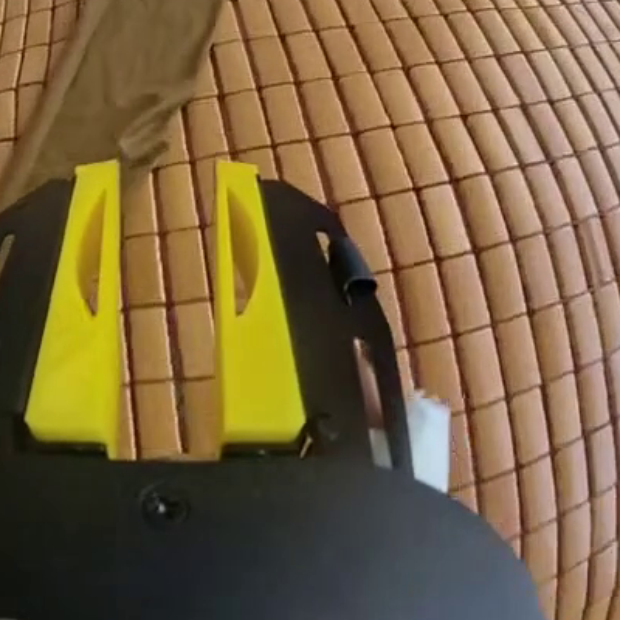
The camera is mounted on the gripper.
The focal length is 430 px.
Locate the bamboo mat and estimate the distance from the camera (metres).
(506, 151), 0.258 m
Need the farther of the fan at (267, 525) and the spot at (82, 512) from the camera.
This image doesn't seem to have a fan in it.
